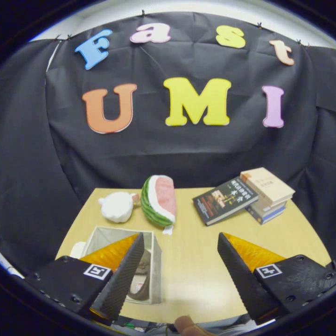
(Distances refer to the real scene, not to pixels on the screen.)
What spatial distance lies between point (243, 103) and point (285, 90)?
365mm

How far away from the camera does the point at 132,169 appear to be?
0.911 m

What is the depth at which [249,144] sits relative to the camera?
0.791 metres

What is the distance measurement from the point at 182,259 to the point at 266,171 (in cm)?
64.3

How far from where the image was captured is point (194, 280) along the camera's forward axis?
1.101ft

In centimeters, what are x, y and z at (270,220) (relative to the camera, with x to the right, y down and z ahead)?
(44.8, 27.0, 51.5)

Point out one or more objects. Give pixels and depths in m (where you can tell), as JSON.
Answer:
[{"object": "white plush toy", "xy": [117, 206], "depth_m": 0.591}, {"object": "tabletop", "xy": [204, 261], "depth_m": 0.405}, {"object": "storage box", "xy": [155, 254]}, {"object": "watermelon-slice plush", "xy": [160, 200], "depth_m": 0.582}, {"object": "dark shoe", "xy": [143, 280], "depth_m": 0.344}]

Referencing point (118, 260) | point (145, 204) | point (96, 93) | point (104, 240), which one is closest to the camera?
point (118, 260)

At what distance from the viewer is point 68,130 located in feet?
2.585

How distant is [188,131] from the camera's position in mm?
797

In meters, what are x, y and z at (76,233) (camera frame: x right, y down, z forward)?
(-0.435, 0.335, 0.527)

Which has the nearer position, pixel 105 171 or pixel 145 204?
pixel 145 204

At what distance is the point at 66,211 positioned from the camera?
0.904 m

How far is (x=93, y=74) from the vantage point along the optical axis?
25.75 inches

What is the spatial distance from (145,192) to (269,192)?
0.530 m

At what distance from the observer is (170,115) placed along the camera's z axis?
76.3 centimetres

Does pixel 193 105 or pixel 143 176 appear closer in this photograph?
pixel 193 105

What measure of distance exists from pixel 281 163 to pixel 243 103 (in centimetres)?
54.4
